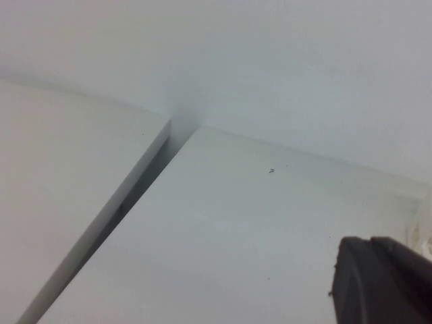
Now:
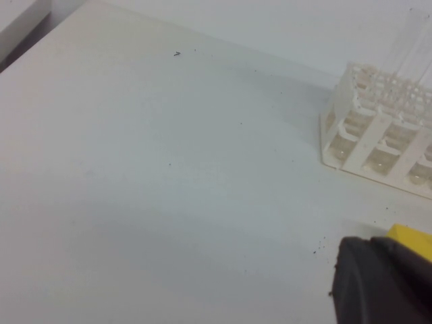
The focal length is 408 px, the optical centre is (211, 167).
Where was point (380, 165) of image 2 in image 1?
out of view
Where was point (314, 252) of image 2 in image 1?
out of view
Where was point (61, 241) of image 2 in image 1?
out of view
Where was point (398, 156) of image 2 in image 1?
out of view
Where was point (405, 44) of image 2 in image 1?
out of view
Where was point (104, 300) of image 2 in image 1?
out of view
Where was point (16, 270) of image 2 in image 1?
out of view
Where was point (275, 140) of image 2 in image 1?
hidden
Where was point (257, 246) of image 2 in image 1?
out of view
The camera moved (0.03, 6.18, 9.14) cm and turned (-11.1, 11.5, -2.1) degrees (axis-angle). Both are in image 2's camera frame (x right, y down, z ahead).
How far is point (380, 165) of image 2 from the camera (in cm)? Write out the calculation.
In image 1: out of view, so can't triangulate
Depth ≈ 47.1 cm
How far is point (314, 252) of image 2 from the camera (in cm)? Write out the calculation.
In image 1: out of view, so can't triangulate
Depth ≈ 37.0 cm
